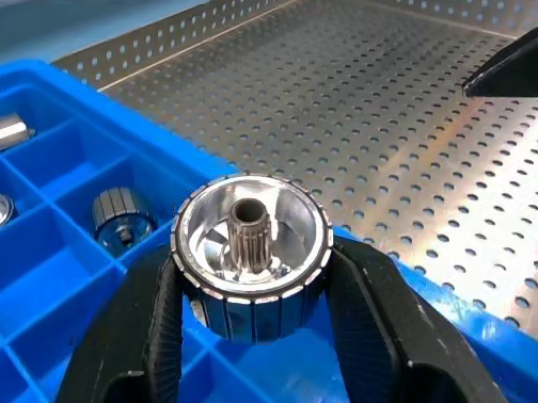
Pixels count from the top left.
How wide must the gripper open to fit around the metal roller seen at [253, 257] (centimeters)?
About 3.2 centimeters
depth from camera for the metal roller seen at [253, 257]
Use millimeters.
About 88 millimeters
